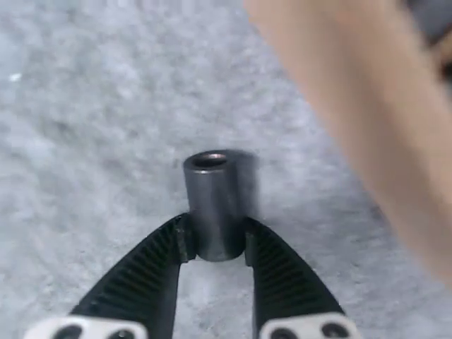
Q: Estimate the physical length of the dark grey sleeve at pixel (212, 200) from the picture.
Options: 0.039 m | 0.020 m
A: 0.039 m
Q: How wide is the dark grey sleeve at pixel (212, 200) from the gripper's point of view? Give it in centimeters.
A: 1.8 cm
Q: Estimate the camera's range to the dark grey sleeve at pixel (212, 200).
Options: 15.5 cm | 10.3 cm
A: 10.3 cm
